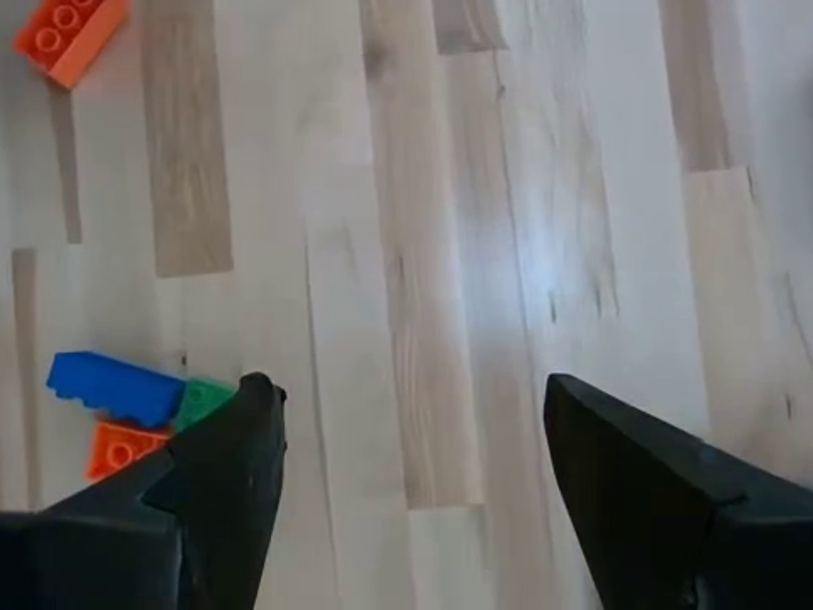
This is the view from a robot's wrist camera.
### The blue block located at (x=116, y=388), left of the hand or right of it? Reply in plain English.
Pretty sure it's left.

### Quick one: depth of the blue block located at (x=116, y=388)? Reply in plain English.
It's about 29.1 centimetres away.

